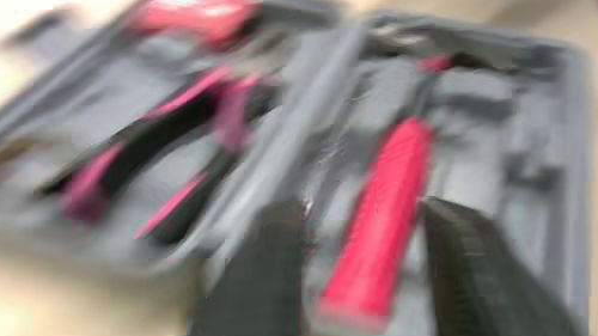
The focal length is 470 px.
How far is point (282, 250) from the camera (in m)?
0.072
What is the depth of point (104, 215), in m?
0.195
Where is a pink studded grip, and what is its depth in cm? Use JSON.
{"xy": [359, 292], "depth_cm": 16.0}
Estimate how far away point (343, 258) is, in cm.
17.3
